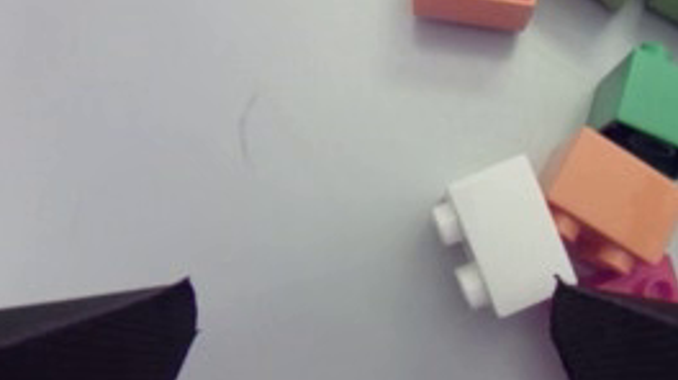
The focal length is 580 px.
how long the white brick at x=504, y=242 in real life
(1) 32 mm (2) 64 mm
1
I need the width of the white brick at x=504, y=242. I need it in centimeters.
2.0 cm
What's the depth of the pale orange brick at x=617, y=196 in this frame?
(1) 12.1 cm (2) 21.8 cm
1
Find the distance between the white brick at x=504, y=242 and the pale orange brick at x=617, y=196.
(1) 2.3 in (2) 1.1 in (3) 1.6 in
2
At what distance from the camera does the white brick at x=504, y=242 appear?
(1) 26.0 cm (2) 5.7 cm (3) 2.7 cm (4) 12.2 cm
4
